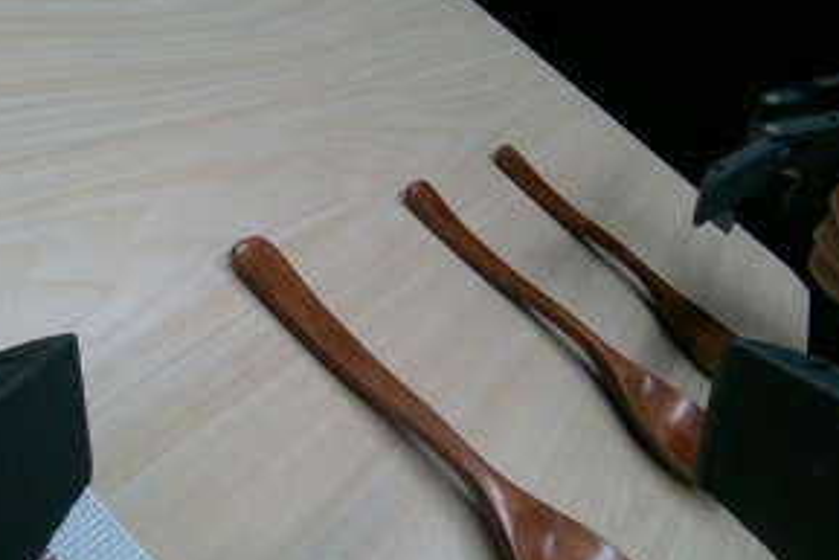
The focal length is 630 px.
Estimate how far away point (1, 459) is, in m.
0.069
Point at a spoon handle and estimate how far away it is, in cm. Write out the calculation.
Pixel: (262, 265)
Edge pixels: (237, 244), (486, 496)
Size in the image = √((486 - 237)² + (496 - 244)²) = 354 px
Physical size ≈ 10.8 cm
Distance = focal length · physical size / size in the image = 630 · 10.8 / 354 = 19.2 cm
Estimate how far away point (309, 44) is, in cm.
33.4
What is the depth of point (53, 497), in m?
0.081
